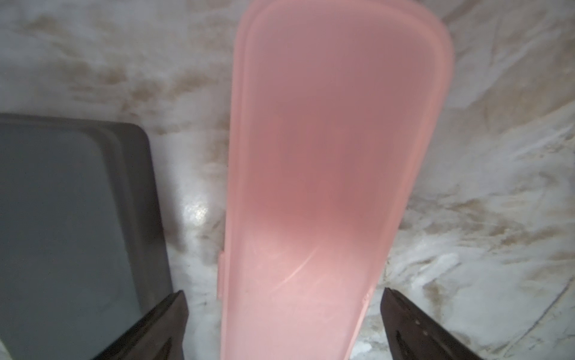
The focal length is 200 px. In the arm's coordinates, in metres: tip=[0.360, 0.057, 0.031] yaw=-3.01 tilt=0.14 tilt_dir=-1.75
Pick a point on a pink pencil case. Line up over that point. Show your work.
Pink pencil case: at (327, 156)
Going straight down, the gripper lands at: (283, 273)
Error right in the picture ≈ 0.020 m
Error up in the picture ≈ 0.061 m
Picture right, in the arm's axes = (cos(yaw), sin(yaw)) = (cos(-3.01), sin(-3.01)) = (-0.991, -0.131)
Picture up, in the arm's axes = (-sin(yaw), cos(yaw)) = (0.131, -0.991)
Move = error right × picture right + error up × picture up = 0.020 × (-0.991, -0.131) + 0.061 × (0.131, -0.991) = (-0.012, -0.063) m
Goal = tip + move = (0.360, 0.057) + (-0.012, -0.063) = (0.348, -0.006) m
Distance to move = √((-0.012)² + (-0.063)²) = 0.064 m
Lined up to begin with (within 0.02 m)? 0.064 ≥ 0.02, so no
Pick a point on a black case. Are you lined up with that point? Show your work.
Black case: at (71, 218)
Going straight down, the gripper lands at: (283, 273)
Error right in the picture ≈ -0.075 m
Error up in the picture ≈ 0.046 m
Picture right, in the arm's axes = (cos(yaw), sin(yaw)) = (cos(-3.01), sin(-3.01)) = (-0.991, -0.131)
Picture up, in the arm's axes = (-sin(yaw), cos(yaw)) = (0.131, -0.991)
Move = error right × picture right + error up × picture up = -0.075 × (-0.991, -0.131) + 0.046 × (0.131, -0.991) = (0.080, -0.036) m
Goal = tip + move = (0.360, 0.057) + (0.080, -0.036) = (0.440, 0.021) m
Distance to move = √(0.080² + (-0.036)²) = 0.088 m
Lined up (within 0.02 m)? 0.088 ≥ 0.02, so no
